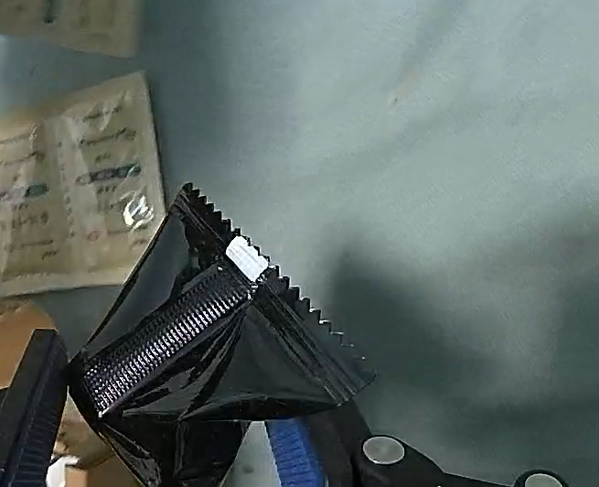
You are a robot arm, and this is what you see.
Give the depth of pixel (489, 191) relative to the camera. Use centimetres. Tell me briefly.

Looking through the camera, pixel (489, 191) is about 16.8 centimetres away.

From where the camera sits, does pixel (310, 197) lie nearer than pixel (127, 352)?

no

Say which is nearer to the lens: pixel (459, 425) or pixel (237, 408). Use a full sentence.

Out of pixel (459, 425) and pixel (237, 408), closest to the camera is pixel (237, 408).

Taking depth into account, what's the distance between pixel (459, 425) and pixel (489, 191)? Use centimetres. Tell me briefly.

The distance separating pixel (459, 425) and pixel (489, 191) is roughly 7.3 centimetres.

What's the z-distance of pixel (143, 443) from the camera? Use centimetres. Tell me briefly.

The scene depth at pixel (143, 443) is 9.6 centimetres.

How far off is pixel (187, 226) from whoever took this picture? Use centimetres. Tell me briefly.

From the lens, pixel (187, 226) is about 9.5 centimetres away.

